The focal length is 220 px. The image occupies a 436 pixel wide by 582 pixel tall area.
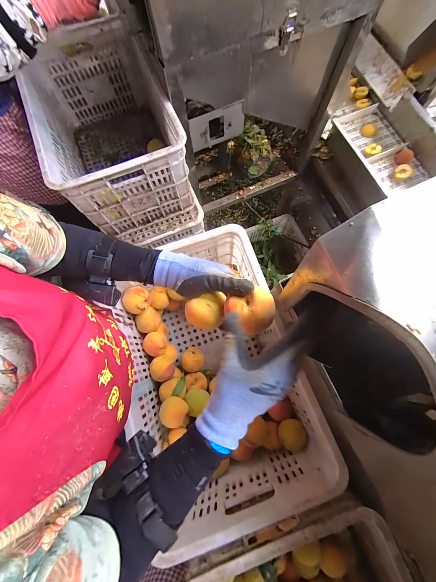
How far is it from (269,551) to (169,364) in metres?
0.39

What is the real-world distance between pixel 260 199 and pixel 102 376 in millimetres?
1655

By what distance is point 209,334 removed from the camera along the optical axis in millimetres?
708

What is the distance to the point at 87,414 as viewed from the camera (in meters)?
0.23

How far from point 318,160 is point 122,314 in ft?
3.81

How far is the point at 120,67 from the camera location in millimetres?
752

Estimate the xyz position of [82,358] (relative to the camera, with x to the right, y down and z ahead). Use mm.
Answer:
(-142, 71, 234)

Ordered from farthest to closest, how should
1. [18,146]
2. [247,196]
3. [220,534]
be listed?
[247,196], [18,146], [220,534]

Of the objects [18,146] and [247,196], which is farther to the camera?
[247,196]

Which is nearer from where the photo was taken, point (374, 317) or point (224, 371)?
point (374, 317)

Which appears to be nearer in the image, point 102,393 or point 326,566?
point 102,393

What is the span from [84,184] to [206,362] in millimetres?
576

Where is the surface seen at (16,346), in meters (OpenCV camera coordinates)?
(-0.168, 0.046, 0.185)

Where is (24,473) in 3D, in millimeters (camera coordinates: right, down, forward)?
(-145, 136, 167)

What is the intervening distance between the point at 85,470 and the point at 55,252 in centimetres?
26.7

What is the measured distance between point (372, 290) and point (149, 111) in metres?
1.13

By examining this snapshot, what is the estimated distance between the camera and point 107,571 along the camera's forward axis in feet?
0.71

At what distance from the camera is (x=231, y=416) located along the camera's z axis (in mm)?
247

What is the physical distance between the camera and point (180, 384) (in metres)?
0.57

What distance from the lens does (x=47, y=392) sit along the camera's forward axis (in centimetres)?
19.4

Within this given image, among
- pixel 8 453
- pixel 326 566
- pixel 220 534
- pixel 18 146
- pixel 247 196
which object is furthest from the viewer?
pixel 247 196

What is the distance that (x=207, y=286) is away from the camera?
34.1cm

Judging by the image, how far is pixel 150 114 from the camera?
3.040ft
